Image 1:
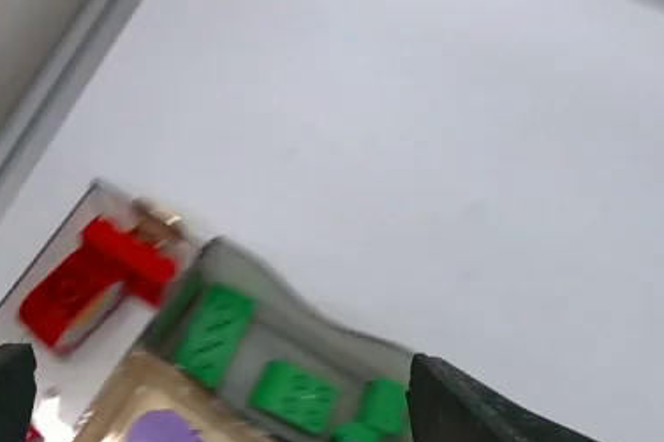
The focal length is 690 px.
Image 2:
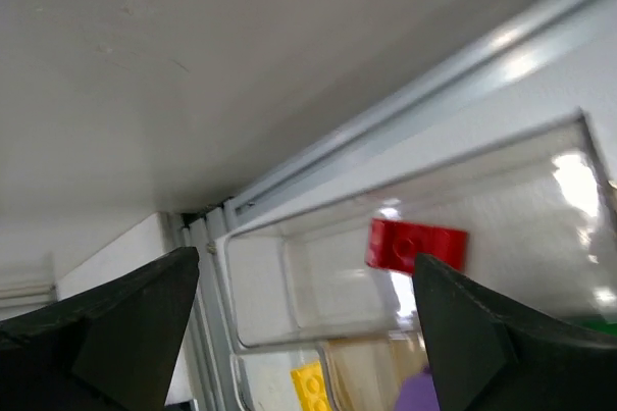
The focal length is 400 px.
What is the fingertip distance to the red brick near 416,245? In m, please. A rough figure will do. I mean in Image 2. 0.11 meters
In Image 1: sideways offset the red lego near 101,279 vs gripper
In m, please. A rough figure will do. left 0.08 meters
